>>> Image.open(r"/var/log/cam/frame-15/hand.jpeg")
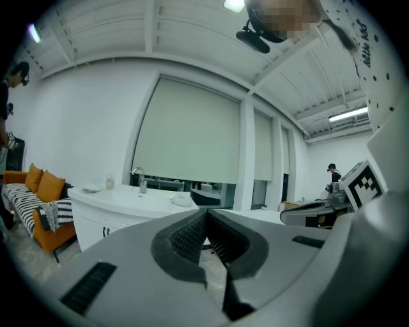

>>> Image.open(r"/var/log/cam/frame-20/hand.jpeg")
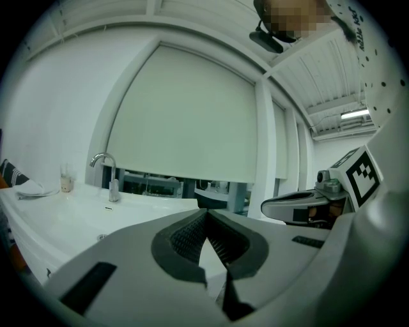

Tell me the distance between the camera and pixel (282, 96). approx. 136 cm
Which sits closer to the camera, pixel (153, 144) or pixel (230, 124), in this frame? pixel (153, 144)
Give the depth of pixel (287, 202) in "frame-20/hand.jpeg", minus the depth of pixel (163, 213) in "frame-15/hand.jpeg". -42 cm
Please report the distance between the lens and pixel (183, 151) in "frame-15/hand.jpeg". approx. 126 cm
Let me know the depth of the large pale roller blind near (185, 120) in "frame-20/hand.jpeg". approx. 81 cm
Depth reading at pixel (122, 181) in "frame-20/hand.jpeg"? approx. 99 cm
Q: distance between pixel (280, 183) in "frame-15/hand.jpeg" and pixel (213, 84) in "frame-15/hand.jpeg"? approx. 233 cm
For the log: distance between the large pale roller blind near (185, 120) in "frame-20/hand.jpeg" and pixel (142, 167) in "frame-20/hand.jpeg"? approx. 53 cm
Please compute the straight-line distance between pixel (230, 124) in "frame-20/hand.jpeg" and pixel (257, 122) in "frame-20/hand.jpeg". approx. 51 cm
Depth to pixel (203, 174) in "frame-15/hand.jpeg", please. approx. 134 cm
